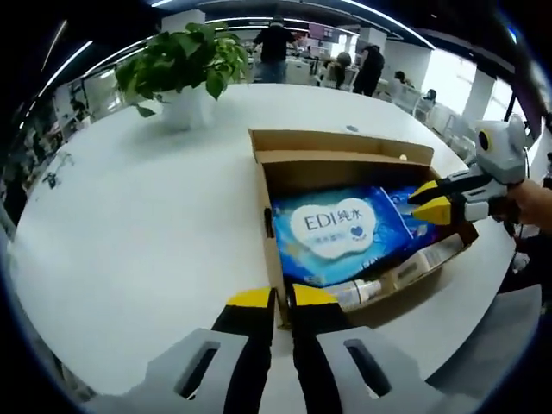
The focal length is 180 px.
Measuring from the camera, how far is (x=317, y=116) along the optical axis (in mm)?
523

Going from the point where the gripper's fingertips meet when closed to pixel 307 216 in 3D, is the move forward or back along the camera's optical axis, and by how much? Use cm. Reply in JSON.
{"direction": "forward", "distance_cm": 9.0}

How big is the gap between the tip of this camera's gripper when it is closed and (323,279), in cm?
7.1

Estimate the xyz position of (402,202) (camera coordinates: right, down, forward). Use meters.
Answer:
(0.176, -0.005, 0.226)

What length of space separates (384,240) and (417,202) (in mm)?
68

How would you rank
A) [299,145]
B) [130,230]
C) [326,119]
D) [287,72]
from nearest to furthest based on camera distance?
[130,230], [299,145], [326,119], [287,72]

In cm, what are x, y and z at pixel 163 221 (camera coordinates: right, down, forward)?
(-17.9, 2.3, 23.1)

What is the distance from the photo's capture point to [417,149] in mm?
269

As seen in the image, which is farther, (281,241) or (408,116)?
(408,116)

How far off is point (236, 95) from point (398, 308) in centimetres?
83.1

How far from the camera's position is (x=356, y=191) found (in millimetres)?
237

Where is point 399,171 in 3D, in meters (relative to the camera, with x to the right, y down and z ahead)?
(0.177, -0.052, 0.232)

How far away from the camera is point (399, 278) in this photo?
0.182 meters

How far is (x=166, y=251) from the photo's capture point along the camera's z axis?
0.200m

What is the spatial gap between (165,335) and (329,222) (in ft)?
0.772

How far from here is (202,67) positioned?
0.954ft

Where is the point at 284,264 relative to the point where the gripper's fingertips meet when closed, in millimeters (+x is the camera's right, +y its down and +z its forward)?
(4, 6, 44)

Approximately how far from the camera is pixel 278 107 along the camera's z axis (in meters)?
0.551

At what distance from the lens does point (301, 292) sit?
9.3 centimetres

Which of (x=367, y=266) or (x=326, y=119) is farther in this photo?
(x=326, y=119)

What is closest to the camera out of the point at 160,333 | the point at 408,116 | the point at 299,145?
the point at 160,333

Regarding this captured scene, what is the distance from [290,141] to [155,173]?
277 mm

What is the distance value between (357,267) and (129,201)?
375 millimetres

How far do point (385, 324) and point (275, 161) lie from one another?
0.234m

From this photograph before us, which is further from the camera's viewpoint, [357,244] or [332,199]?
[332,199]

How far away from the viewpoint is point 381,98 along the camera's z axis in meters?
2.446

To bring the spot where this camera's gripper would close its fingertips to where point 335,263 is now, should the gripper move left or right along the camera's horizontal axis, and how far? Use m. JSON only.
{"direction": "right", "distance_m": 0.060}
